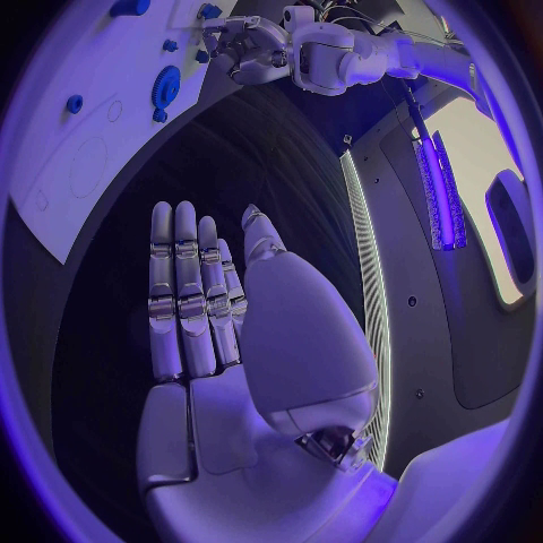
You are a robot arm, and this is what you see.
Find the difference in distance from the camera, pixel (x=283, y=114) versus pixel (x=163, y=130). I need it in feet. Number only.
=> 3.9
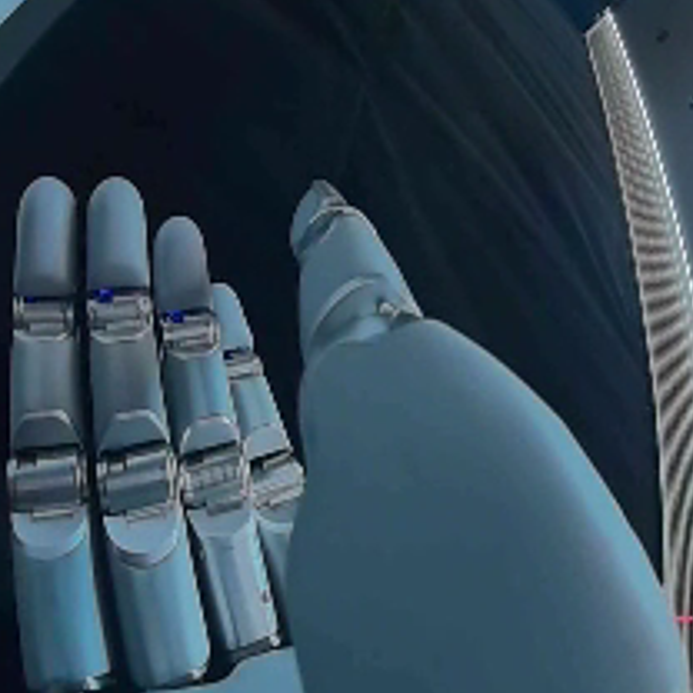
Find the difference in distance from the camera, pixel (x=384, y=178) versus pixel (x=21, y=8). I need it in feet. Number only.
=> 2.0
